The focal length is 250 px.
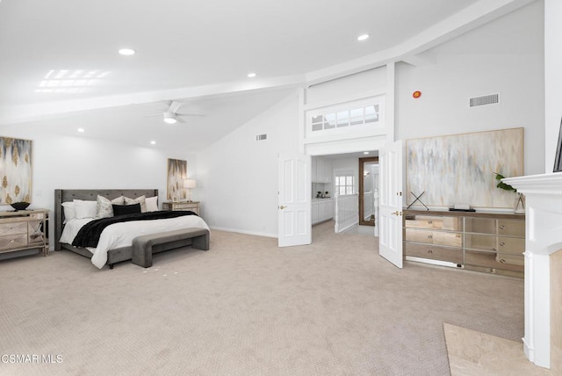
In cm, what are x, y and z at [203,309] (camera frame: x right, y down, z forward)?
(-80, 125, 255)

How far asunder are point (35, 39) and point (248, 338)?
357 centimetres

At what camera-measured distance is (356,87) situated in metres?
4.77

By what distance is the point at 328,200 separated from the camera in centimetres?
860

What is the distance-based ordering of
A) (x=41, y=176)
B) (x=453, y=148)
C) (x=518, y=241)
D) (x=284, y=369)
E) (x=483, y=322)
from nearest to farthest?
(x=284, y=369)
(x=483, y=322)
(x=518, y=241)
(x=453, y=148)
(x=41, y=176)

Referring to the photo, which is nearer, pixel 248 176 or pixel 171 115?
pixel 171 115

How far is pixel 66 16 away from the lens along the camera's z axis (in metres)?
2.30

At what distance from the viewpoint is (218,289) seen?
10.0 feet

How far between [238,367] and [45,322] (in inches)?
78.3

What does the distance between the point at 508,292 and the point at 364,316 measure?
1.96m

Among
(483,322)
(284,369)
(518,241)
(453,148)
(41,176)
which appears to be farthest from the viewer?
(41,176)

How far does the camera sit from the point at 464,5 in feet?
9.73

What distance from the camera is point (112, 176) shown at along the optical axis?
19.7 feet

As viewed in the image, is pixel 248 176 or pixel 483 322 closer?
pixel 483 322

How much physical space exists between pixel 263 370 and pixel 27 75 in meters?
4.39

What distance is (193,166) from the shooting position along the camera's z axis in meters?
7.89

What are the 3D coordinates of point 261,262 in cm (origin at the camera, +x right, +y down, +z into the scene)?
(-33, 125, 417)

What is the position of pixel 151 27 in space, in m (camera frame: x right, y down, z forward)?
(-1.40, -1.73, 2.67)

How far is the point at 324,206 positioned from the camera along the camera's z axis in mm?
8328

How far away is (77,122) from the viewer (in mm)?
4844

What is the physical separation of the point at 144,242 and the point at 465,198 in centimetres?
506

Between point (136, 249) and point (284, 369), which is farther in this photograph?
point (136, 249)

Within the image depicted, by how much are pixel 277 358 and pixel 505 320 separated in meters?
2.20
